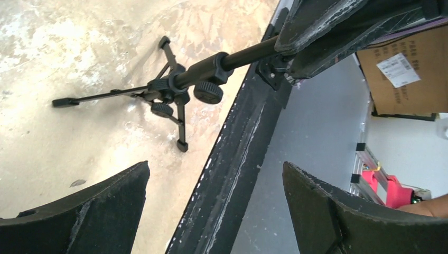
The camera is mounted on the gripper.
<question>The small black tripod stand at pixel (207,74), left or right of the fingertips, and how much?</question>
<answer>left by 0.6 centimetres</answer>
<question>how far forward must the claw go to be level with the small black tripod stand</question>
<answer>5.9 centimetres</answer>
